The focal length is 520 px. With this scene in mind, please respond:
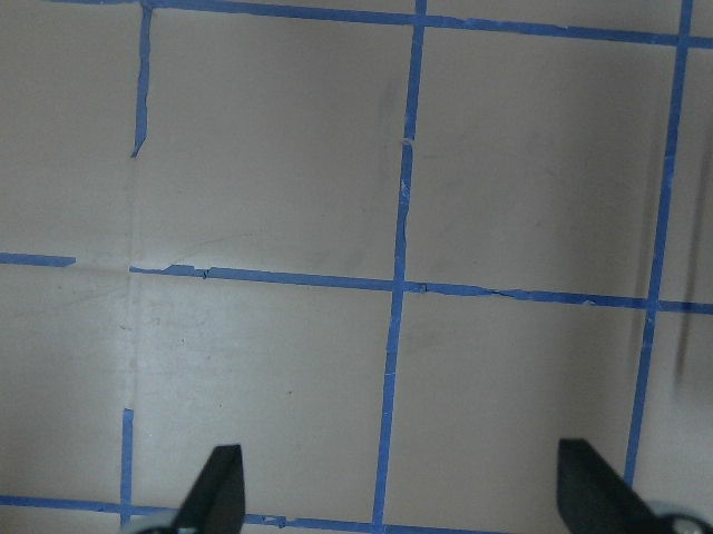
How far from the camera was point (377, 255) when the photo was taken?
1.545 feet

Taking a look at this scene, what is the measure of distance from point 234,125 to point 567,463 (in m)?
0.41

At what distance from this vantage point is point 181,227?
0.47 m

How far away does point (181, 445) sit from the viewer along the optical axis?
0.48 meters

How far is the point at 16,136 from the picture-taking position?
463 millimetres

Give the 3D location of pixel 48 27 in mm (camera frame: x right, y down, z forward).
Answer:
(-274, -214, 455)

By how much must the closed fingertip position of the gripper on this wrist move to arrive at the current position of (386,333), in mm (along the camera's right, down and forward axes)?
(14, 2, 316)

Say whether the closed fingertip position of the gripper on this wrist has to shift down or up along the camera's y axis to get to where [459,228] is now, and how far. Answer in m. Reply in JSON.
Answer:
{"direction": "up", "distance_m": 0.094}

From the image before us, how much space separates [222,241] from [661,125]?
1.338 feet

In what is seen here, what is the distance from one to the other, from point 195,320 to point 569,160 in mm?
369

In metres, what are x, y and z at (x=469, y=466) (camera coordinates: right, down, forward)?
(0.105, 0.187, 0.487)

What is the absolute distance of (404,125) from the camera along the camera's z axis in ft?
1.51

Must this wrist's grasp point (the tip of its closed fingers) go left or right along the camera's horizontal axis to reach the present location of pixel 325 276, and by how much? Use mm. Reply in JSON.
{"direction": "left", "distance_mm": 41}

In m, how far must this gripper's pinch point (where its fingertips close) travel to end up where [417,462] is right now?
0.35

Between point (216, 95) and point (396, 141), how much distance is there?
0.17 metres

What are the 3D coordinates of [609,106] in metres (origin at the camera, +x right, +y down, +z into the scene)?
(0.224, -0.145, 0.459)

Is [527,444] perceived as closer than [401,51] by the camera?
No

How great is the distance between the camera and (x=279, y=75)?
458 mm

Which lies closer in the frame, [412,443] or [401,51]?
[401,51]

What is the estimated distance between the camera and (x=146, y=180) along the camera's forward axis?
466 mm

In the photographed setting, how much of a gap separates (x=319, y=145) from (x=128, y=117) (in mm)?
172

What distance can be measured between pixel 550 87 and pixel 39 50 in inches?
17.92

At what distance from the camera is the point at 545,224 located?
468mm

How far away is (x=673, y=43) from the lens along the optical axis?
1.491 feet
